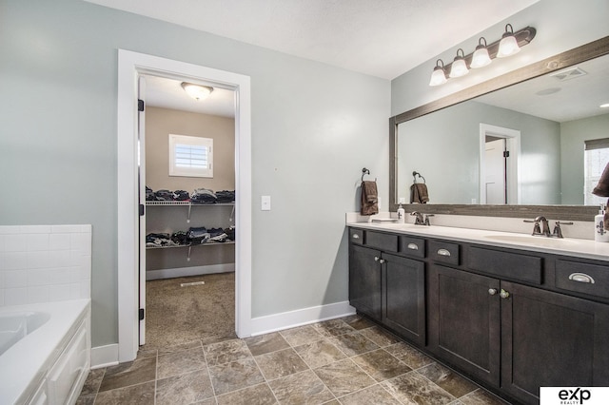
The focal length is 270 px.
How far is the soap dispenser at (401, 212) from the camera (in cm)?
276.8
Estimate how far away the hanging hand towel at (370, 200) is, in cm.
275.6
